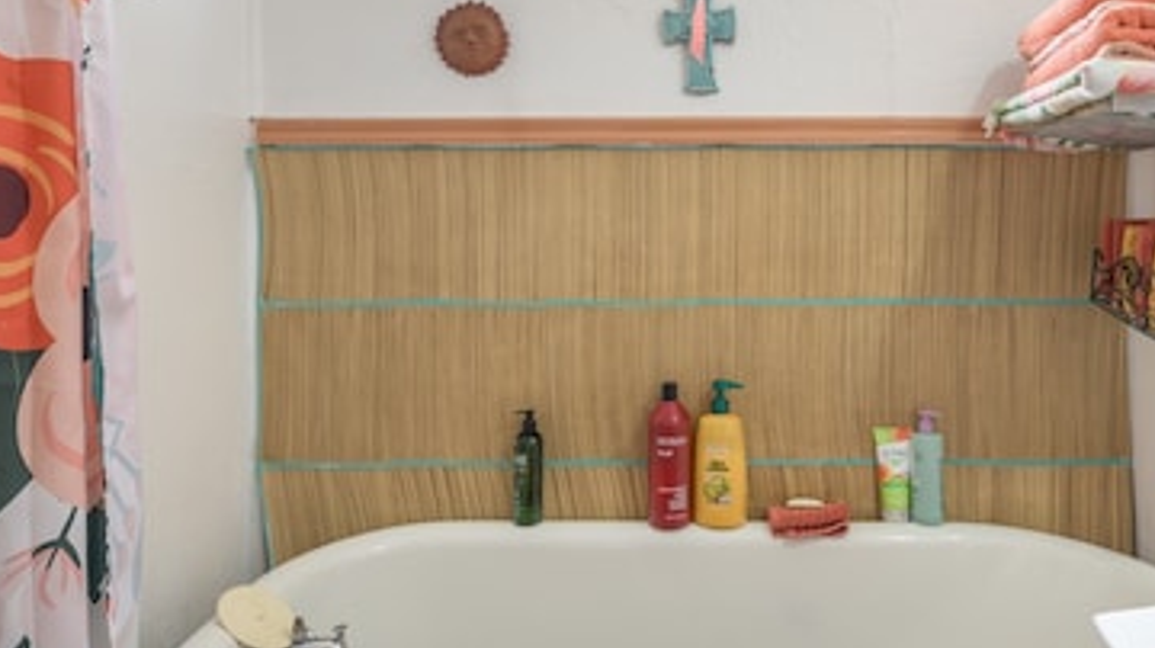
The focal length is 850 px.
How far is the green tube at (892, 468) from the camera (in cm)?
172.5
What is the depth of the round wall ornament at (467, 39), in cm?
176.9
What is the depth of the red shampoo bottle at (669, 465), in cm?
169.7
